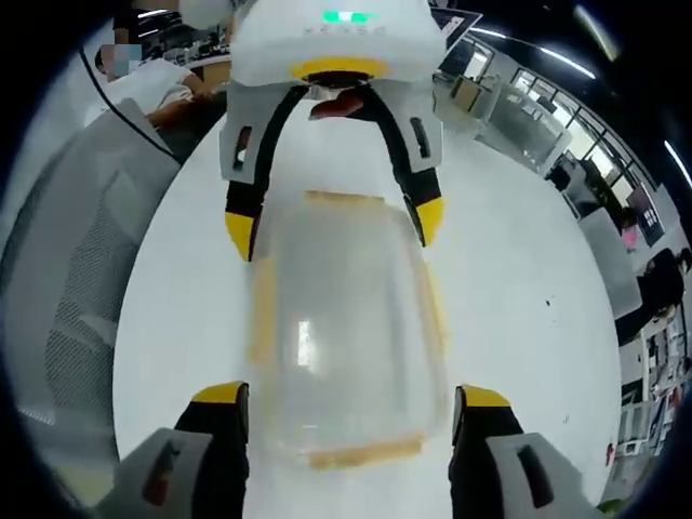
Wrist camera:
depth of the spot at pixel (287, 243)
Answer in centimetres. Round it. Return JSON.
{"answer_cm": 22}

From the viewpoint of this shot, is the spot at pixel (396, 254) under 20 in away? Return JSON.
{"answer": true}

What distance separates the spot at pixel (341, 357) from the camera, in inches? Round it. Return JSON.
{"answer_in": 7}

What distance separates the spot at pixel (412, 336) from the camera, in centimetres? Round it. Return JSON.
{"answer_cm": 20}

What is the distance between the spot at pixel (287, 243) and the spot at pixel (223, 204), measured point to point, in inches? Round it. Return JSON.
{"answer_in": 4}

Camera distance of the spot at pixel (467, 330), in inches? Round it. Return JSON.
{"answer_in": 9}

